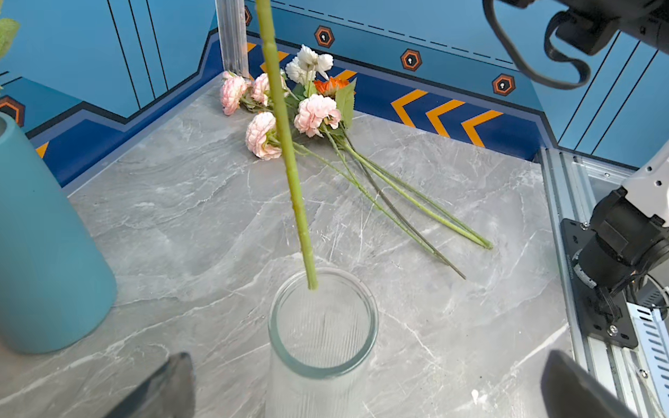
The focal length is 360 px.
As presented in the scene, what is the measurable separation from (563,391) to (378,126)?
674 mm

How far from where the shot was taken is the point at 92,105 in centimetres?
57.9

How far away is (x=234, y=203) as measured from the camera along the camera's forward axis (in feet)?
1.82

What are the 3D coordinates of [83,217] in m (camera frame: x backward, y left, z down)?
(-0.519, 0.332, 0.006)

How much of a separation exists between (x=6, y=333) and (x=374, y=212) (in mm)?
421

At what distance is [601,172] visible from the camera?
0.69 metres

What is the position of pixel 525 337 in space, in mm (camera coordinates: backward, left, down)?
(-445, -243, 150)

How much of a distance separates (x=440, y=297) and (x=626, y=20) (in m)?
0.38

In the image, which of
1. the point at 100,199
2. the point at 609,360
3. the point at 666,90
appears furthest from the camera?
the point at 666,90

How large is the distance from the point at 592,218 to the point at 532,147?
0.34 meters

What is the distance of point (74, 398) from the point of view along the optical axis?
38.1 cm

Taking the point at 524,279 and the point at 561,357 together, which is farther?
the point at 524,279

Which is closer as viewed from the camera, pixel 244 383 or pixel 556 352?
pixel 556 352

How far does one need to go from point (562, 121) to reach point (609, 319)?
1.303 ft

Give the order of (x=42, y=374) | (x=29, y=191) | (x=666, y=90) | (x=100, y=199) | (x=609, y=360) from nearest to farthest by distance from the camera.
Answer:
(x=29, y=191) < (x=42, y=374) < (x=609, y=360) < (x=100, y=199) < (x=666, y=90)

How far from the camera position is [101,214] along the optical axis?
525 mm

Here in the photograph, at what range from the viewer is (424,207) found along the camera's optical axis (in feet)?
1.90

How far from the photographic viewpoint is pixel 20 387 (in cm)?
38.5

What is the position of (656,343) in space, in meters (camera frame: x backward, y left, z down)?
(-0.451, -0.428, 0.166)

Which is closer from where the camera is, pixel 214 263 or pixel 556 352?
pixel 556 352

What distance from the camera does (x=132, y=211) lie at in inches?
20.95

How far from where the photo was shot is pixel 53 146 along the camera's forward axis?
54.6 cm

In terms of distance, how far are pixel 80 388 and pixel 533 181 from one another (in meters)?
0.71
